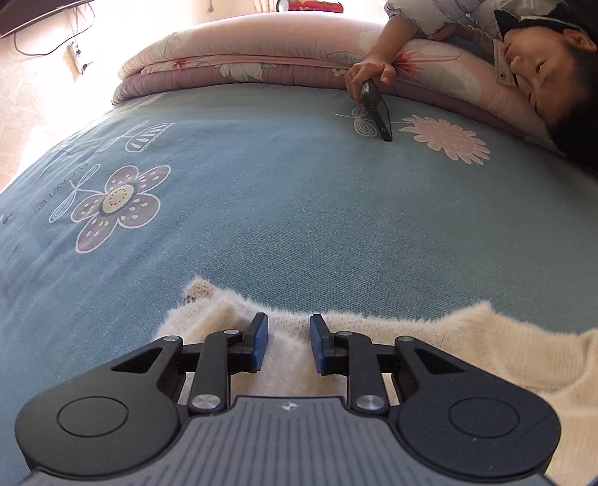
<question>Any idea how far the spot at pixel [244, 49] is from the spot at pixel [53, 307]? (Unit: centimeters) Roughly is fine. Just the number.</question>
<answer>67</answer>
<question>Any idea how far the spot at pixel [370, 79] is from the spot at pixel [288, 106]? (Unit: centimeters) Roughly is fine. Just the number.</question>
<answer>16</answer>
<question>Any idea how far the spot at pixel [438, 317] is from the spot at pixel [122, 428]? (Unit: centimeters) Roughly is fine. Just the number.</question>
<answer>19</answer>
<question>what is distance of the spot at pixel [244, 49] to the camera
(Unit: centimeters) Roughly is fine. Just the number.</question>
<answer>54</answer>
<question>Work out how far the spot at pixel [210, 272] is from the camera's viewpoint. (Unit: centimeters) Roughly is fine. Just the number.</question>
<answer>21</answer>
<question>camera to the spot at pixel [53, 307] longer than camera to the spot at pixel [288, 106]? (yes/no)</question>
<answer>No.</answer>
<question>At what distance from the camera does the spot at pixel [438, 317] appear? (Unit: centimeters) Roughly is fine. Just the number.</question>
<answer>17</answer>
